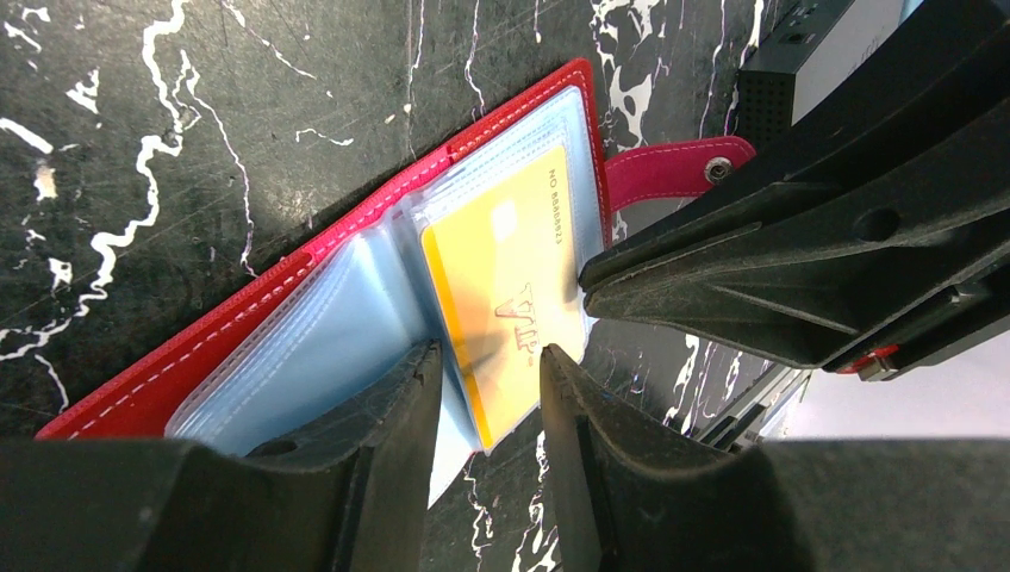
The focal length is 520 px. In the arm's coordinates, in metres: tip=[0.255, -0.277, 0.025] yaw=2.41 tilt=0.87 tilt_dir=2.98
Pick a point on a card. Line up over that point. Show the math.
Card: at (499, 244)
Where the gripper would land: (481, 348)
Offset right in the image ~ 0.007 m
Offset up in the image ~ 0.031 m
Image right, in the arm's axes = (cos(yaw), sin(yaw)) = (cos(2.41), sin(2.41)) = (-0.744, 0.668)
Image up, in the arm's axes = (-sin(yaw), cos(yaw)) = (-0.668, -0.744)
Move = offset right * image right + offset up * image up = 0.007 * (-0.744, 0.668) + 0.031 * (-0.668, -0.744) = (-0.026, -0.018) m
Goal = tip + move = (0.255, -0.277) + (-0.026, -0.018) = (0.229, -0.295) m
Length of the move = sqrt((-0.026)**2 + (-0.018)**2) = 0.032 m
Lined up already (within 0.02 m)? 0.032 >= 0.02, so no
